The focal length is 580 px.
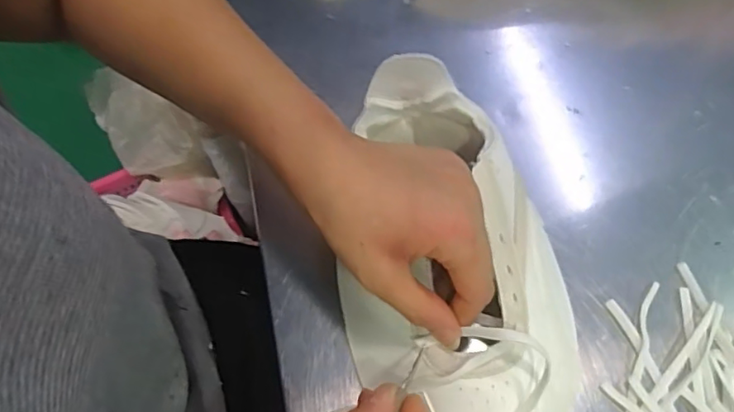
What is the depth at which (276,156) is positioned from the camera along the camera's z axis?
29.5cm

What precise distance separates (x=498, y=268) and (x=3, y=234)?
0.758 feet

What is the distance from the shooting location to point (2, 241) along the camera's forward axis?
22.0cm

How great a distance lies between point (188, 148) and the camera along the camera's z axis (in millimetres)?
1045

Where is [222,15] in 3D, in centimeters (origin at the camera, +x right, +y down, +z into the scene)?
(-7.9, -10.4, 33.3)

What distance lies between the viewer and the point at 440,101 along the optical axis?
0.364 meters

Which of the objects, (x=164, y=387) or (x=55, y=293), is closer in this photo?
(x=55, y=293)

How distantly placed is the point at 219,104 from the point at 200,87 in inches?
0.59

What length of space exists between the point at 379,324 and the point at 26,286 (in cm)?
18.8

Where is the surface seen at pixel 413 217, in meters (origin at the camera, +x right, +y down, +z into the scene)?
(0.023, 0.006, 0.277)

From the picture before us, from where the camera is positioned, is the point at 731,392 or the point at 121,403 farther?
the point at 731,392

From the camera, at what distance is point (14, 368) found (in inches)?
8.43

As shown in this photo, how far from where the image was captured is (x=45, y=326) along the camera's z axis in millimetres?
225

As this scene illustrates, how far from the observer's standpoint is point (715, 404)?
0.321 meters

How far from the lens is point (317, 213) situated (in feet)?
0.945

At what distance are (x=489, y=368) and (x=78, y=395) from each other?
19.8 centimetres

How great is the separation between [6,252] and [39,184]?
1.30 inches

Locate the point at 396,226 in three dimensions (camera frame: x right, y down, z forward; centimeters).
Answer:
(1.5, 1.1, 27.9)

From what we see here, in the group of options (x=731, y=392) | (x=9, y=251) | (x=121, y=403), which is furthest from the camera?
(x=731, y=392)

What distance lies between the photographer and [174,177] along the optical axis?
105.9 cm

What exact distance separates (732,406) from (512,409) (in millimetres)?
134

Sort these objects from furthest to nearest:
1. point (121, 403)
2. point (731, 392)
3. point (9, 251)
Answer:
point (731, 392) → point (121, 403) → point (9, 251)
